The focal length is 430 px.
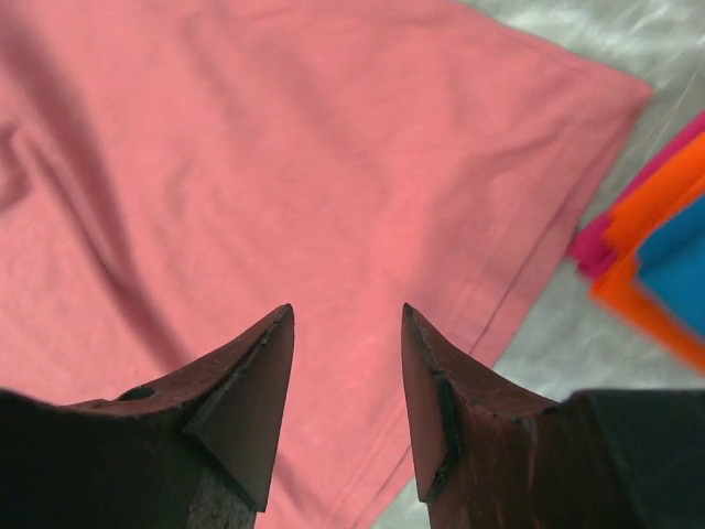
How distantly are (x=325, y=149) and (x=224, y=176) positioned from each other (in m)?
0.062

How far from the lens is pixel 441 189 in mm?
221

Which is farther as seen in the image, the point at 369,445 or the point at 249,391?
the point at 369,445

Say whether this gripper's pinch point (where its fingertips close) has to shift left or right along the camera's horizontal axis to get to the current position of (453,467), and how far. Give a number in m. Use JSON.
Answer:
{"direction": "right", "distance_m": 0.019}

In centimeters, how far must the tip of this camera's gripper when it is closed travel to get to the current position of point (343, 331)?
11.3

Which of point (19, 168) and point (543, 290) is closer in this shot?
point (543, 290)

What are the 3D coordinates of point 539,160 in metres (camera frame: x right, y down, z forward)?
(0.085, -0.049, 0.207)

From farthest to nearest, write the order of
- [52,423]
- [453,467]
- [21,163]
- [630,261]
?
[21,163] > [630,261] > [453,467] > [52,423]

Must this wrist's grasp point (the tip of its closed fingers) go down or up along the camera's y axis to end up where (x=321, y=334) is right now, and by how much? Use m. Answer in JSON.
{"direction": "down", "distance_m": 0.025}

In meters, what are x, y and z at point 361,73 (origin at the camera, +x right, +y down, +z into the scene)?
(0.000, -0.092, 0.210)

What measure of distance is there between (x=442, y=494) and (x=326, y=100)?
0.629 ft

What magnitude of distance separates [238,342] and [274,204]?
14.4 cm

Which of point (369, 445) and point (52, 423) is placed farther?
point (369, 445)

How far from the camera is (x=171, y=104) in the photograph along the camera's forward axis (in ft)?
0.769

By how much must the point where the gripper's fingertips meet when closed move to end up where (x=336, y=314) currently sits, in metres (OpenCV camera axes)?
(-0.009, 0.013, 0.108)

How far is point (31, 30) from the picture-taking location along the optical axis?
0.236 meters

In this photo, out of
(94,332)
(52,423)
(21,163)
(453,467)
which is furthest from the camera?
(94,332)

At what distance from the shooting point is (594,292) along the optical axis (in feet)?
0.623

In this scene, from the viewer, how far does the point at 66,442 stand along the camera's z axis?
0.137 feet

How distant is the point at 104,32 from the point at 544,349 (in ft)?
0.964

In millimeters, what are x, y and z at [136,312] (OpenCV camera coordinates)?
(-151, 33, 288)

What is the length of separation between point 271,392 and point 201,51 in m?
0.189

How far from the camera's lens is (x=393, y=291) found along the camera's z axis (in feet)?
0.803

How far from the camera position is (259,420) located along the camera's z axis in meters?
0.101

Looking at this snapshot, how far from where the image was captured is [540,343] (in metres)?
0.238

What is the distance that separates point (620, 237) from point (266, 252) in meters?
0.181

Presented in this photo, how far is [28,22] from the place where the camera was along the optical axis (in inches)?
9.25
